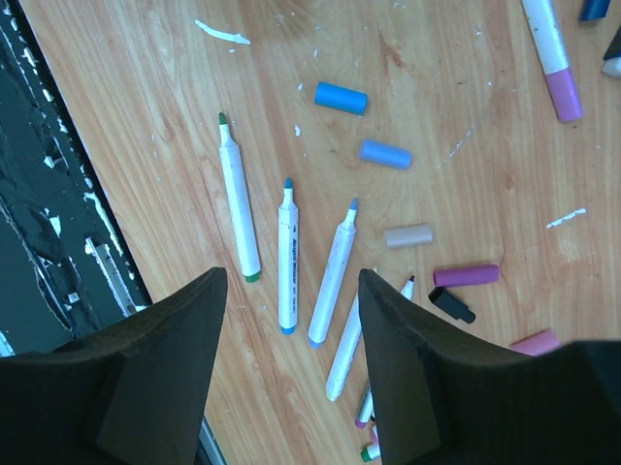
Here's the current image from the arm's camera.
Prompt: i need the depth for pixel 475,61
[inches]
Response: 8.8 inches.

Prompt: Camera distance of pixel 164,275, in inches?
Response: 10.7 inches.

Prompt: What's the distance to pixel 226,213 from the camera position, in inches?
Response: 10.1 inches.

Prompt: Camera distance of pixel 350,226, in inches?
Response: 9.7 inches.

Prompt: Say whether pixel 21,254 is located less than 30 inches from the camera that shot this.
Response: Yes.

Prompt: I'm wondering how far pixel 226,213 is from pixel 350,226. [inches]
Response: 3.3 inches.

Prompt: What's the depth of pixel 475,37 in this frame, in inches?
Response: 8.6 inches.

